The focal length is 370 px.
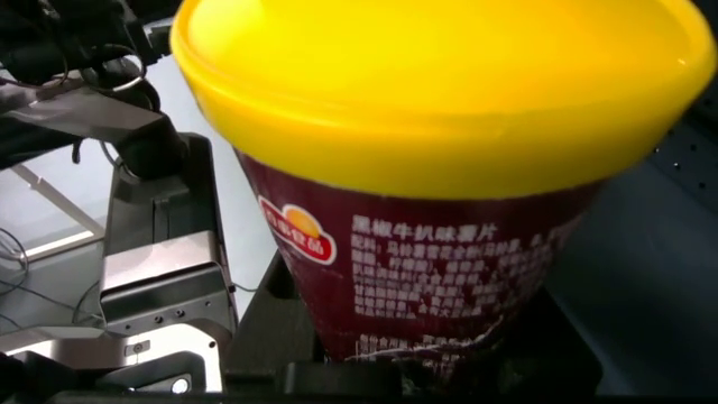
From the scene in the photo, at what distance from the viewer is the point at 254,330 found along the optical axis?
0.078 m

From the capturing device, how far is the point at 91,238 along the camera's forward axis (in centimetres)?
155.6

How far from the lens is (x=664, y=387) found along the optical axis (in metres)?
0.245

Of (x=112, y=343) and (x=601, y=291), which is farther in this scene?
(x=112, y=343)

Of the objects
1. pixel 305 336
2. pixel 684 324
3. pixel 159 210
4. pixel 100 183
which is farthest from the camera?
pixel 100 183

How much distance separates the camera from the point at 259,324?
0.260ft

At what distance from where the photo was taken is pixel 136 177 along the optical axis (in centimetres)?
52.9

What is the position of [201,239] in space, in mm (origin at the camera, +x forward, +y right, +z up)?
(478, -205, -50)

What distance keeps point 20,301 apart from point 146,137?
1.482m

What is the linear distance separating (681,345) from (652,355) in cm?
2.3

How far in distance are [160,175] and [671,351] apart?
1.924 ft

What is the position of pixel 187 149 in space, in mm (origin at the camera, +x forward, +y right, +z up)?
(559, -260, 77)

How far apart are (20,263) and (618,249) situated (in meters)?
2.056

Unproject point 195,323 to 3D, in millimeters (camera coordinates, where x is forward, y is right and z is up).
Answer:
(430, -191, -144)

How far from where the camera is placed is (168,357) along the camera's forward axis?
0.399 m

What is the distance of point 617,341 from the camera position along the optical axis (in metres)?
0.263

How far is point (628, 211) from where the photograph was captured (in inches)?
12.80

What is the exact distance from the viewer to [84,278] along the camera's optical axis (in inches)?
57.04

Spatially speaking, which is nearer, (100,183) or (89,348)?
(89,348)

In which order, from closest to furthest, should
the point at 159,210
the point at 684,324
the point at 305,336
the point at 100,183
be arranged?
the point at 305,336, the point at 684,324, the point at 159,210, the point at 100,183

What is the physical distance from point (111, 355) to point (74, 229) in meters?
1.526

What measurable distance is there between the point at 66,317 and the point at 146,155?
1.271m

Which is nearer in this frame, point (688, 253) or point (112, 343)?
point (688, 253)
